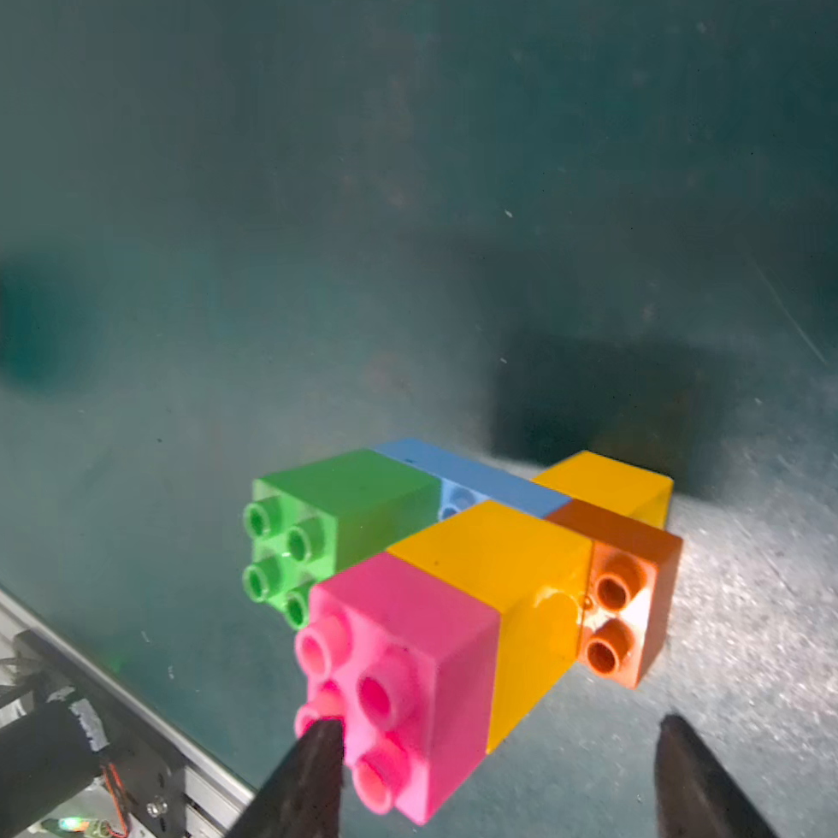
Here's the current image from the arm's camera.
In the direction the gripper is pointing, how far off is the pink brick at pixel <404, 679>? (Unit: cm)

0.7 centimeters

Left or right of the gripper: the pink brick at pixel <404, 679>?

Left

